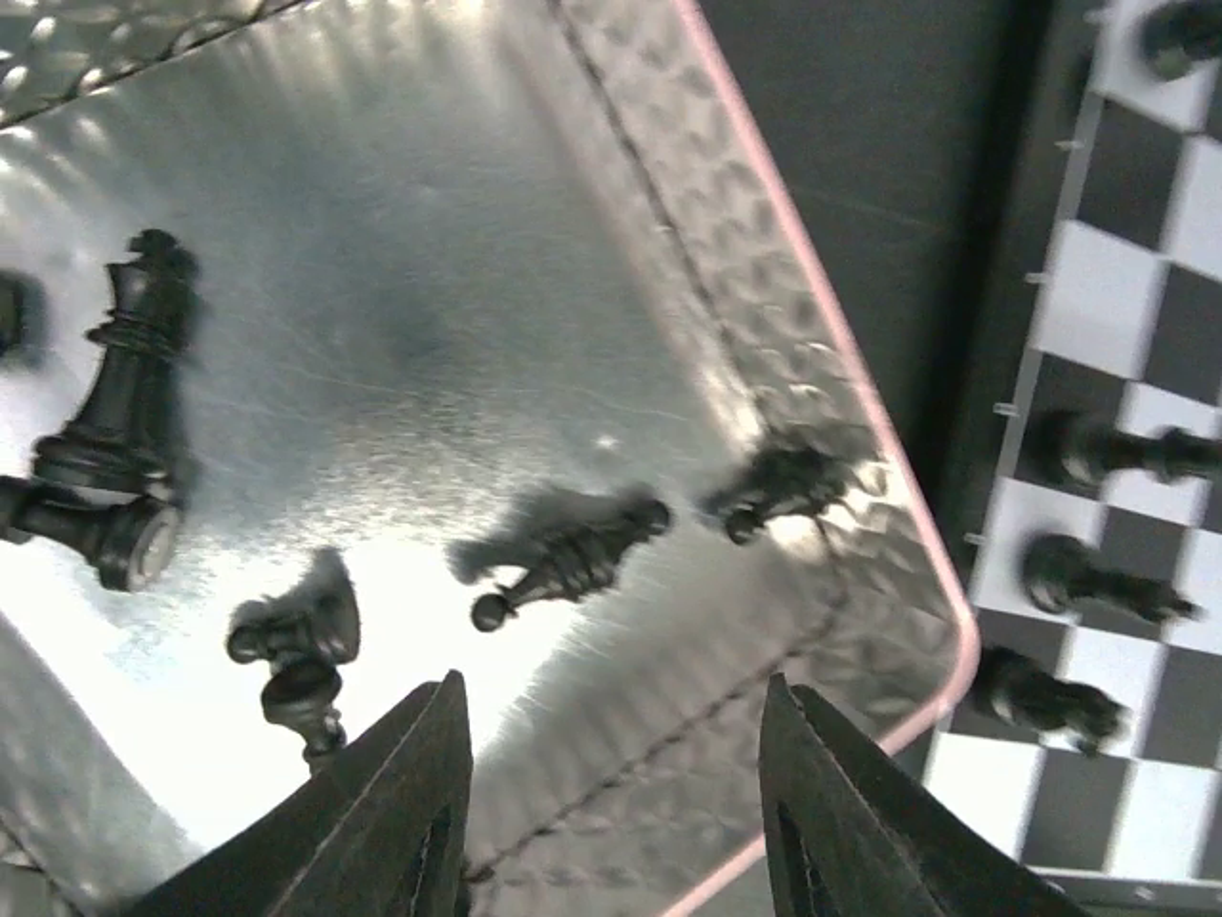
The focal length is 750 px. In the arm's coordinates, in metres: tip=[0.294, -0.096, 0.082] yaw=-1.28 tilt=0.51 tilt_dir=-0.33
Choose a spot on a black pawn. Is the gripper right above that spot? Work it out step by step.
Black pawn: at (579, 564)
Where the gripper would land: (532, 617)
Gap right in the image ≈ 0.009 m
Gap up in the image ≈ 0.011 m
Image right, in the arm's axes = (cos(yaw), sin(yaw)) = (cos(-1.28), sin(-1.28)) = (0.287, -0.958)
Image up, in the arm's axes = (-sin(yaw), cos(yaw)) = (0.958, 0.287)
Move = gap right × image right + gap up × image up = 0.009 × (0.287, -0.958) + 0.011 × (0.958, 0.287) = (0.013, -0.005) m
Goal = tip + move = (0.294, -0.096) + (0.013, -0.005) = (0.307, -0.101) m
Distance to move = √(0.013² + (-0.005)²) = 0.014 m
Lined up (within 0.02 m)? 0.014 < 0.02, so yes
